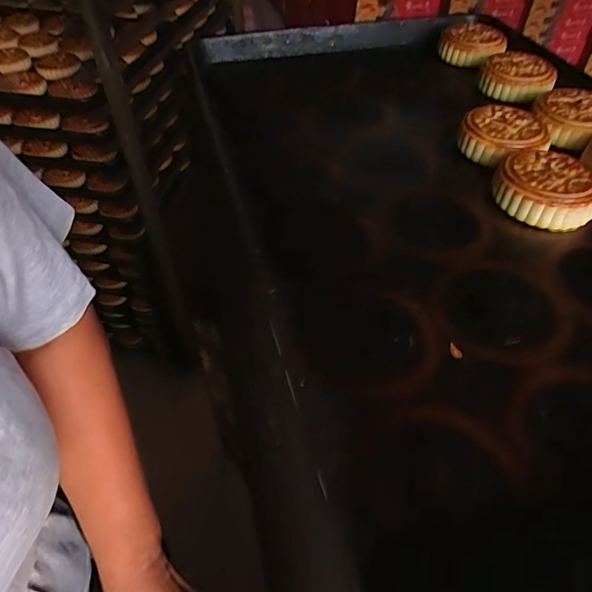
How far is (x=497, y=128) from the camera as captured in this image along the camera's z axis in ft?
1.34

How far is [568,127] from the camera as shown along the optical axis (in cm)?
42.3

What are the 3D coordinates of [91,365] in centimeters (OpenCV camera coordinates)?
(-15.1, 5.1, 34.0)

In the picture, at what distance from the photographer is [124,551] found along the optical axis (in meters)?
0.33

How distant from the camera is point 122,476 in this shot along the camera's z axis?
0.34m

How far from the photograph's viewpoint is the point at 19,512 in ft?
0.75

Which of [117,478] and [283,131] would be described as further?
[283,131]

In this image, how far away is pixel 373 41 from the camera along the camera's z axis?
1.895 feet

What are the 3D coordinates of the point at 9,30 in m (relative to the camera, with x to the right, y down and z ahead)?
(-0.630, -0.583, 1.008)

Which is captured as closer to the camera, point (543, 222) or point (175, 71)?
point (543, 222)

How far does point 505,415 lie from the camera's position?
0.25 m

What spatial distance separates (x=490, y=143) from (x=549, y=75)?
0.16 meters

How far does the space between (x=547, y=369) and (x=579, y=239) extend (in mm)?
142

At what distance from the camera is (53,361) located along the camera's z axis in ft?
1.06

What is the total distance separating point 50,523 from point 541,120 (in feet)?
1.80

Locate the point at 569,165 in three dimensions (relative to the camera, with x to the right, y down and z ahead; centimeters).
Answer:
(21.7, -10.4, 36.5)

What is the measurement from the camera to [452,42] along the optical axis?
55.1 centimetres

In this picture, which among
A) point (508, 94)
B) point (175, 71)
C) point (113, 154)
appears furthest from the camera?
point (175, 71)

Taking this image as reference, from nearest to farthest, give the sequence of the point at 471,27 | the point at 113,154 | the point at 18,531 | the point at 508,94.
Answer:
the point at 18,531
the point at 508,94
the point at 471,27
the point at 113,154

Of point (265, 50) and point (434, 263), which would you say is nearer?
point (434, 263)

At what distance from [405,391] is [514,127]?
0.29 meters

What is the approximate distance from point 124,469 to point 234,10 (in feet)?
5.08

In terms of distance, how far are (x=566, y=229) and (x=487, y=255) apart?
74 mm
